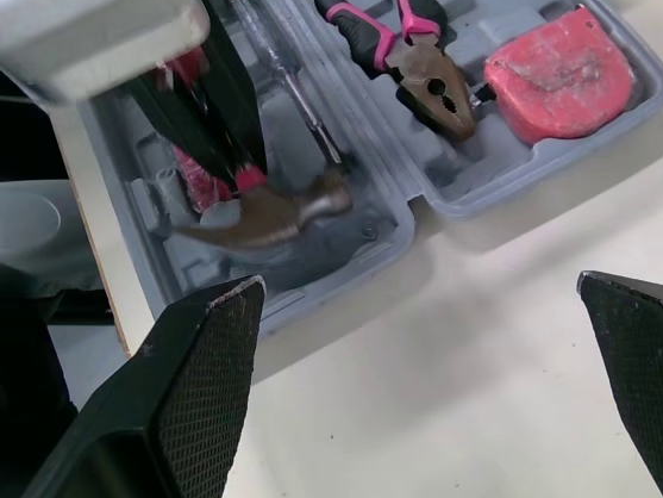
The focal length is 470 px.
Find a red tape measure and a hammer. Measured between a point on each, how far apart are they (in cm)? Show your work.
Red tape measure: at (558, 72), depth ≈ 20.3 cm
Hammer: at (267, 211), depth ≈ 18.9 cm
Gap across the image ≈ 13.8 cm
Depth gap = 20.3 - 18.9 = 1.4 cm
Straight-line distance = √(gap across the image² + depth gap²) = √(13.8² + 1.4²) = 13.9 cm
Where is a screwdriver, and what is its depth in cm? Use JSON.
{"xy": [285, 72], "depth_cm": 23.4}
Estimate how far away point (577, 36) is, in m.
0.208
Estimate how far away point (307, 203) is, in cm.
19.0
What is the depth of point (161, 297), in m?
0.203
